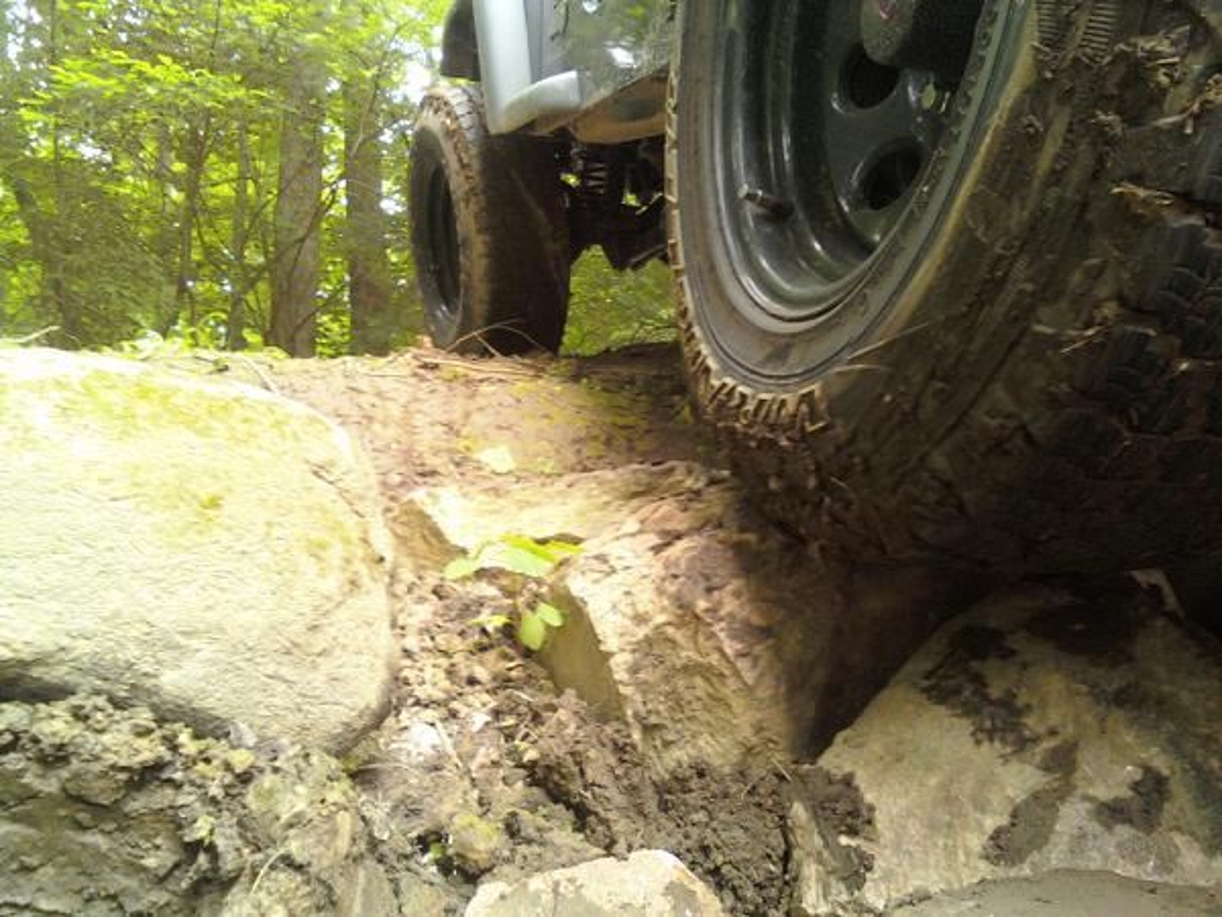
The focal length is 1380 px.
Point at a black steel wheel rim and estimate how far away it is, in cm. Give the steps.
Pixel: (445, 247)
Opposite edges: (438, 168), (451, 322)
Size in the image = √((451 − 438)² + (322 − 168)²) = 155 px
Physical size ≈ 43.0 cm
Depth = focal length × physical size / size in the image = 1380 × 43.0 / 155 = 382.8 cm
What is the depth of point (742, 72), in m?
2.05
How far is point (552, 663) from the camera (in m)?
1.98
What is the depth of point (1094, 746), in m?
1.74
